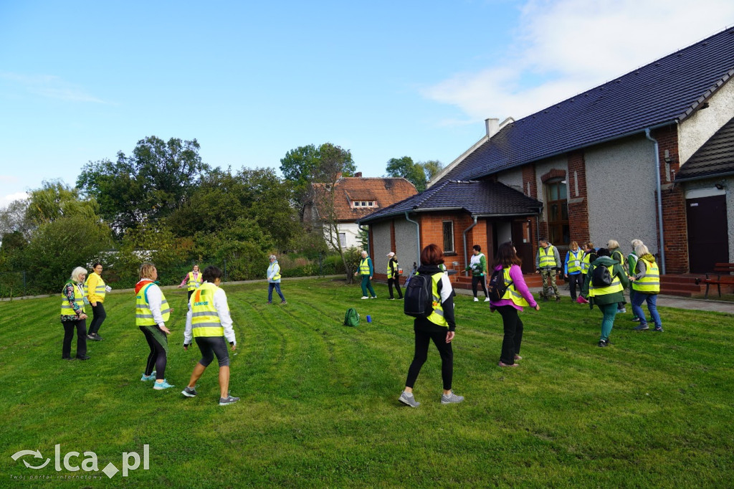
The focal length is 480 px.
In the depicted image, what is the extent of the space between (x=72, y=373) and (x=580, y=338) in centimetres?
864

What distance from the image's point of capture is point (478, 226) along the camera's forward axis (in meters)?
19.2

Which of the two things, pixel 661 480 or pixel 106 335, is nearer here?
pixel 661 480

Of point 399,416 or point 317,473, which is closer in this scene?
point 317,473

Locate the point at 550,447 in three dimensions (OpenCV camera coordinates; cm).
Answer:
(164, 181, 426)

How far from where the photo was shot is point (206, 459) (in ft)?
14.1

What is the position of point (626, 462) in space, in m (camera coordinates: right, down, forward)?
(2.13, 1.79, 3.91)

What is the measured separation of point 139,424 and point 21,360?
5460mm

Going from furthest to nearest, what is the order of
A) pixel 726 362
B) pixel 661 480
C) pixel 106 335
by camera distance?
pixel 106 335 > pixel 726 362 > pixel 661 480

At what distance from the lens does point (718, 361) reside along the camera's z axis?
6.59 metres

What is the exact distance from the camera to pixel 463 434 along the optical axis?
4.59 meters

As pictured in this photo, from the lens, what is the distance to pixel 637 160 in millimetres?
15188

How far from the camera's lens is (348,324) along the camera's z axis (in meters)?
11.1

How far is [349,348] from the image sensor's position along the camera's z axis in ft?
28.3

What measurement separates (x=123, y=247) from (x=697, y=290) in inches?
1051

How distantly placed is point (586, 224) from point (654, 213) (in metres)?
2.70

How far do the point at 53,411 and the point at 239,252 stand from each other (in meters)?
24.4

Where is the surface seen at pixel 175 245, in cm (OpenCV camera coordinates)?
(-1195, 7, 2973)

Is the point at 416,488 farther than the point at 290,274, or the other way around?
the point at 290,274

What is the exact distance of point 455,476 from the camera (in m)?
3.83

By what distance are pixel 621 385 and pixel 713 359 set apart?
76.5 inches

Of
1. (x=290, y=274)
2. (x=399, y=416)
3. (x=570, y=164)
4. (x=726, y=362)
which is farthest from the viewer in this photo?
(x=290, y=274)

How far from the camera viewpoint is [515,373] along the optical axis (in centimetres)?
658
